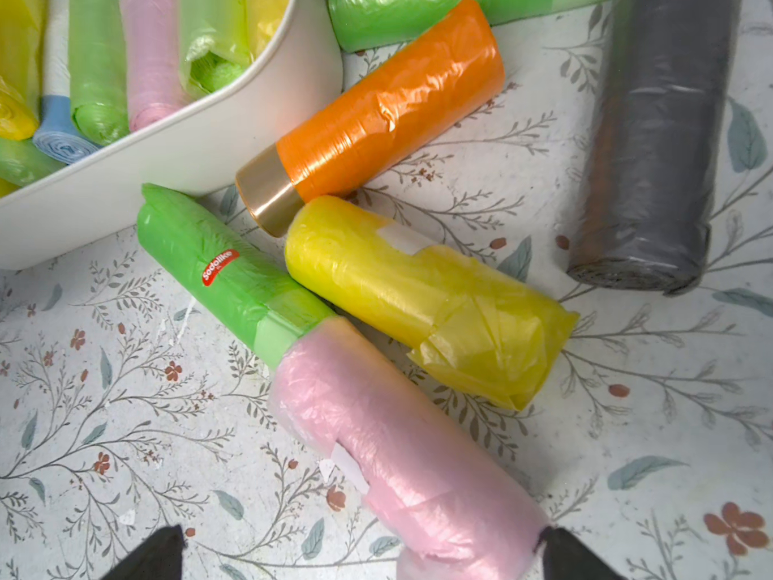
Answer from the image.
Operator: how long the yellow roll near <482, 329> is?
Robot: 13.7 cm.
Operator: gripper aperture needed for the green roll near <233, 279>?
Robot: 4.2 cm.
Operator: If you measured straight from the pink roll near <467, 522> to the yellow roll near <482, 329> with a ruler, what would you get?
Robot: 7.1 cm.
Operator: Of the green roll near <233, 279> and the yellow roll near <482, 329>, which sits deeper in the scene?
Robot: The green roll.
